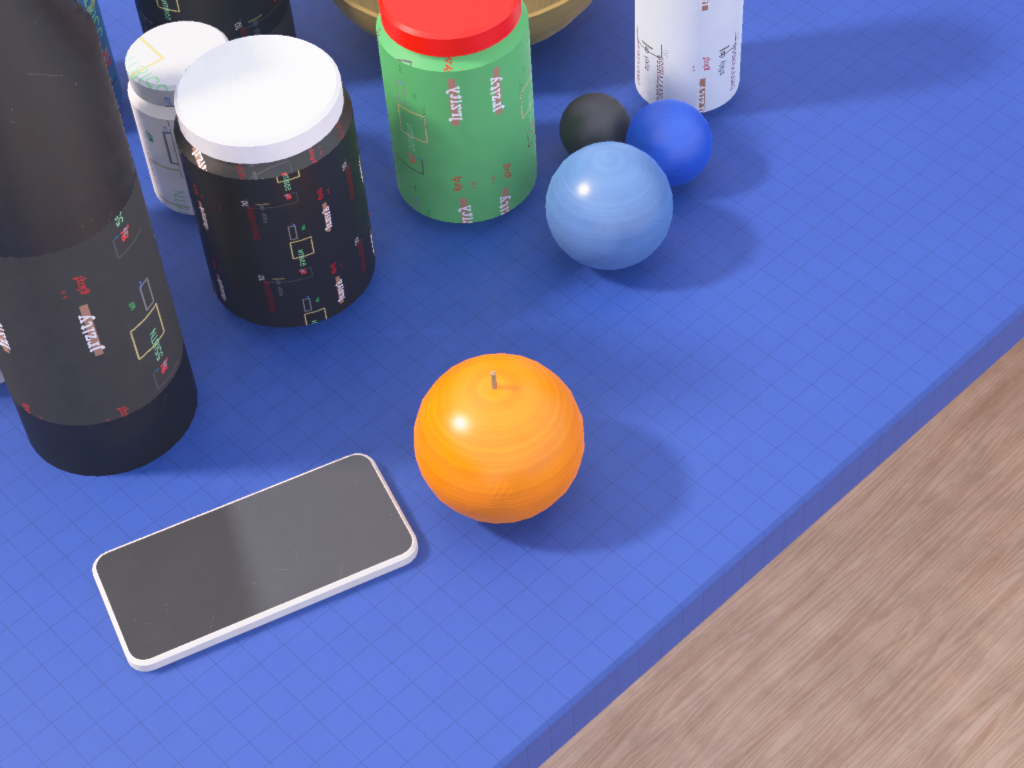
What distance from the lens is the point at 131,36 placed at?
1.147 metres

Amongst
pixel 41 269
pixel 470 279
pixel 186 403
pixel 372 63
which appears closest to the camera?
pixel 41 269

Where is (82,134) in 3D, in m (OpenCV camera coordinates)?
(-0.178, -0.104, 0.781)

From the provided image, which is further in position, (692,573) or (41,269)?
(692,573)

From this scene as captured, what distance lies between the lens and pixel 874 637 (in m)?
1.883

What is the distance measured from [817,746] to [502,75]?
103.7 centimetres

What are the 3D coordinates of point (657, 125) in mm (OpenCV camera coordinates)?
(78, -138, 1005)

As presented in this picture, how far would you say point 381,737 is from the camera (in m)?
0.825

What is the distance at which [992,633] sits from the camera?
187.9 centimetres

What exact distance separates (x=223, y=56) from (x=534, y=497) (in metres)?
0.271

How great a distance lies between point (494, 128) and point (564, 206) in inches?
2.23

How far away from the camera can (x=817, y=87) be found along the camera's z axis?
108.5 cm

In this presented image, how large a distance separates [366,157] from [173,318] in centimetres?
20.5

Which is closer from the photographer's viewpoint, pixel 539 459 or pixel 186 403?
pixel 539 459

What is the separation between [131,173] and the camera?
0.831 metres

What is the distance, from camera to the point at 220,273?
96.5 cm

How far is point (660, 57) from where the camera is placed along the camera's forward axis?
1042mm
